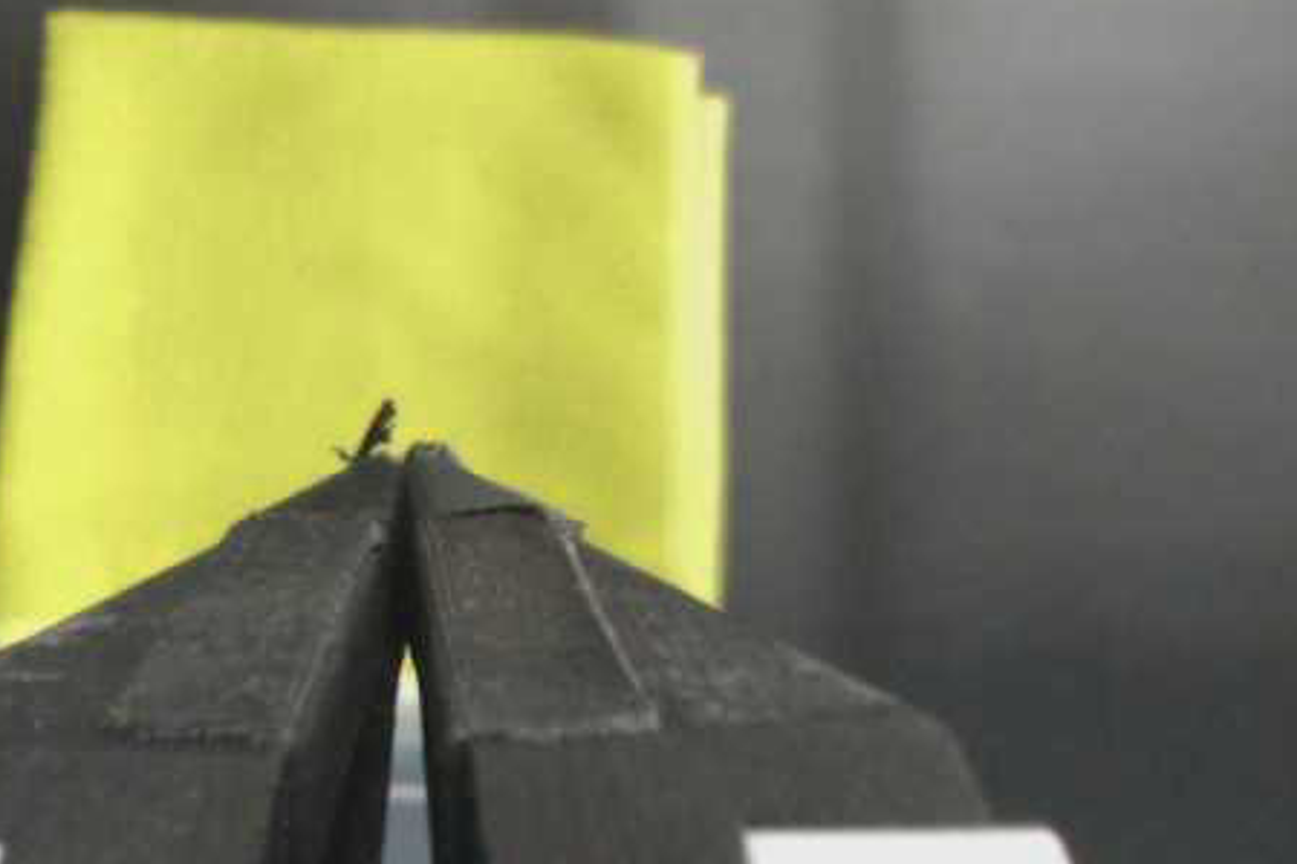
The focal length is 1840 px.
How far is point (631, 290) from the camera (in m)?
0.396
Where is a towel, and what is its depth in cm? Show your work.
Position in the image: (362, 287)
Endpoints: (6, 329), (722, 335)
Span in pixels = sqrt((722 - 6)^2 + (335 - 329)^2) = 716 px
Actual span ≈ 15.5 cm
Distance = focal length * actual span / span in pixels = 1840 * 15.5 / 716 = 39.8 cm
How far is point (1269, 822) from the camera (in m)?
0.090
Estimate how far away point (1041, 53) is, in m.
0.425
